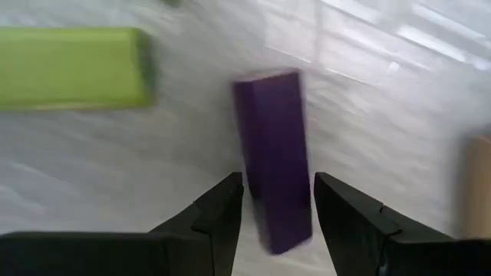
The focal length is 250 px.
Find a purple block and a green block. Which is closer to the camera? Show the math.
Purple block: pixel (277, 176), depth ≈ 9.5 cm
Green block: pixel (73, 68), depth ≈ 7.4 cm
Comparison: 7.4 < 9.5
Answer: green block
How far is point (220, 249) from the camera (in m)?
0.069
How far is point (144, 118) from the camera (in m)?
0.098
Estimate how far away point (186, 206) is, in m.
0.116
